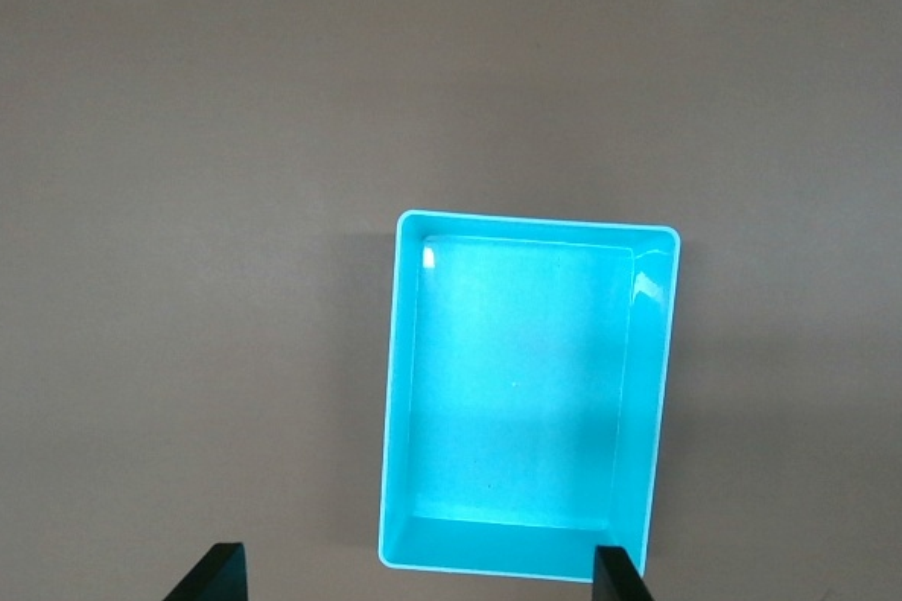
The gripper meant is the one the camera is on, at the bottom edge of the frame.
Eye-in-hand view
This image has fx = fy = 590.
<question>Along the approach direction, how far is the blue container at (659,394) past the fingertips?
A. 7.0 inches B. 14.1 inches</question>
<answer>B</answer>
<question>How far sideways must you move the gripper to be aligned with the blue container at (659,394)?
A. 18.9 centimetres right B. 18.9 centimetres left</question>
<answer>A</answer>
